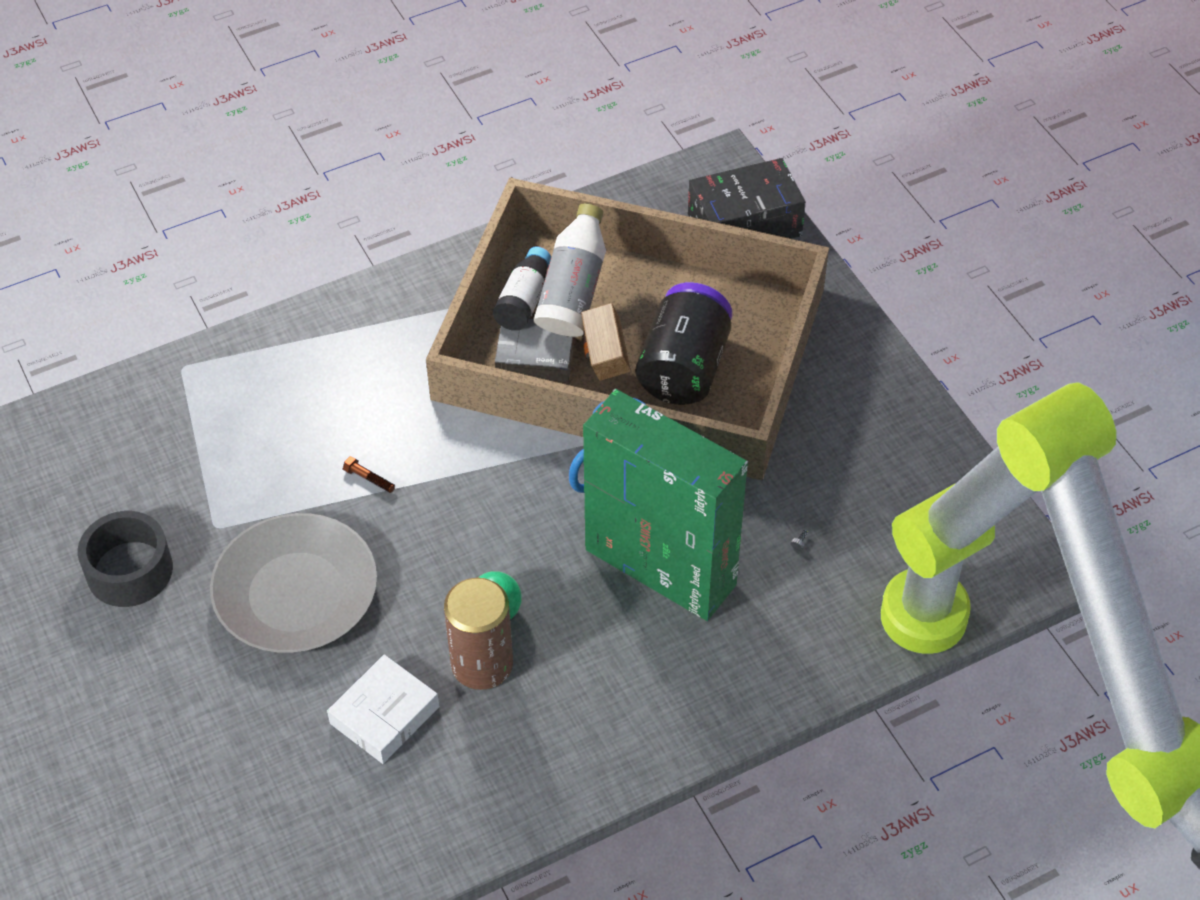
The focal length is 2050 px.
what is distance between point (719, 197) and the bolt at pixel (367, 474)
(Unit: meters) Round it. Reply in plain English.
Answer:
Straight line: 0.6 meters.
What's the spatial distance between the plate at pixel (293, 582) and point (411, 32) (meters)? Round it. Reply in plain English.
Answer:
Roughly 1.8 meters.
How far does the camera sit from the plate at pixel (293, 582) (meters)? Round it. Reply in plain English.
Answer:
I'd estimate 2.2 meters.
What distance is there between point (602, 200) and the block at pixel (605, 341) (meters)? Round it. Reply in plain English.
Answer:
Approximately 0.2 meters.
